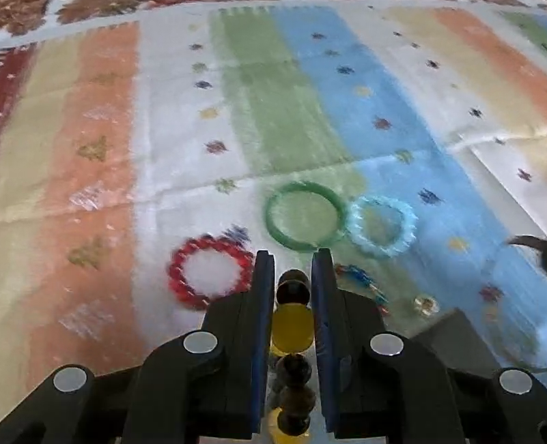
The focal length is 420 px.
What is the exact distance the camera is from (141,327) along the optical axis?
304mm

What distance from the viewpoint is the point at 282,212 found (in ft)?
1.266

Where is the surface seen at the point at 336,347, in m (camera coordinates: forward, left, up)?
(0.079, -0.012, -0.025)

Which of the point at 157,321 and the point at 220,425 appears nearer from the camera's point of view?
the point at 220,425

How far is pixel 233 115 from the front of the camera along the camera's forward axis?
0.472 m

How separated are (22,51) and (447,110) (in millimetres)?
680

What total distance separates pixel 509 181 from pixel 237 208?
11.72 inches

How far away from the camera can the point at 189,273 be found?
34.0cm

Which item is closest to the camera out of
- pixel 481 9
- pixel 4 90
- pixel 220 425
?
pixel 220 425

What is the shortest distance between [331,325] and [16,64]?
0.691m

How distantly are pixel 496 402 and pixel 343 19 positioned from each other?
2.343 ft

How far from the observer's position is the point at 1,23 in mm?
636

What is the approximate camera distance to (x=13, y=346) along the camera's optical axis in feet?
0.911

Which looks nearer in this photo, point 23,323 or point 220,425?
point 220,425

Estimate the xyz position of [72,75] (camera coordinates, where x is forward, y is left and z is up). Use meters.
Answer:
(0.530, 0.295, 0.202)

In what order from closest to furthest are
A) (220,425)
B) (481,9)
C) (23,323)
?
(220,425), (23,323), (481,9)

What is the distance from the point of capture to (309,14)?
662 millimetres

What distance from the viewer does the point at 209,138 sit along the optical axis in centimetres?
44.8

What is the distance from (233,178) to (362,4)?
51.8 centimetres

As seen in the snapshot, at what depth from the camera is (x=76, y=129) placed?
0.452 m

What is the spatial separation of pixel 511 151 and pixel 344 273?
28.1cm

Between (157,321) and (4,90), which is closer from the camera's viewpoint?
(157,321)

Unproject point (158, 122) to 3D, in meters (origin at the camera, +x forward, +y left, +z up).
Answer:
(0.462, 0.134, 0.112)
